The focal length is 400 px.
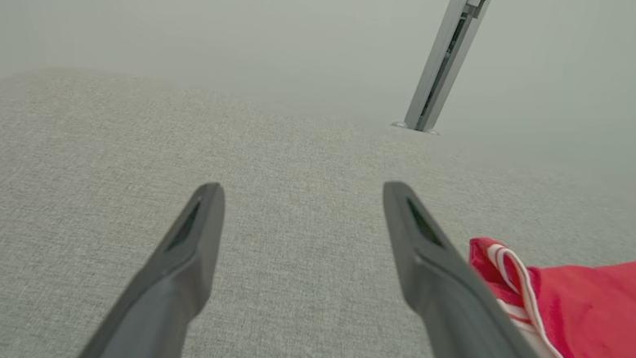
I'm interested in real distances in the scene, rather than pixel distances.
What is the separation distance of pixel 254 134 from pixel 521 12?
0.611 m

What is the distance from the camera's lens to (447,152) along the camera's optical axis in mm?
439

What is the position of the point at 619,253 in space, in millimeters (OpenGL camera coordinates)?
(253, -63, -335)

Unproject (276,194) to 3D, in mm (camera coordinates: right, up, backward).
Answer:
(-31, -11, -299)

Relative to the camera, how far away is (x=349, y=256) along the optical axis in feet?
0.856

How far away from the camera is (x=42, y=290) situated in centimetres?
19.7

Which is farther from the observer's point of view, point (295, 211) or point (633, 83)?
point (633, 83)

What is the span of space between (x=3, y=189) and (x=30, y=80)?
0.217 m

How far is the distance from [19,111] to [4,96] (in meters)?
0.046

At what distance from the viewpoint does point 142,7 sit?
729 mm

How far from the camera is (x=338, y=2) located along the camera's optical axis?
2.347 ft

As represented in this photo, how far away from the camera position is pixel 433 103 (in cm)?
82.8

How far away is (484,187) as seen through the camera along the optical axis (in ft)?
1.250

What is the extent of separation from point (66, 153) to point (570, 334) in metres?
0.349

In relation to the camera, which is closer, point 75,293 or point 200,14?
point 75,293

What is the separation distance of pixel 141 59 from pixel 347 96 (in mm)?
418

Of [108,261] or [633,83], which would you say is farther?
[633,83]

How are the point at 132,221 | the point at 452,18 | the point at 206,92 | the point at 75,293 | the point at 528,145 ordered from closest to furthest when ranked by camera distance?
1. the point at 75,293
2. the point at 132,221
3. the point at 206,92
4. the point at 452,18
5. the point at 528,145

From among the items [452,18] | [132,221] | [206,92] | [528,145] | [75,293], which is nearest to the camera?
[75,293]

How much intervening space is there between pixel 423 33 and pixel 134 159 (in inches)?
24.23

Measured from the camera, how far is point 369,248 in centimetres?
27.2

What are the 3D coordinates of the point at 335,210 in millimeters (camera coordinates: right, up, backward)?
(13, -23, -298)

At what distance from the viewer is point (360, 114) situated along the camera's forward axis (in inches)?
32.40
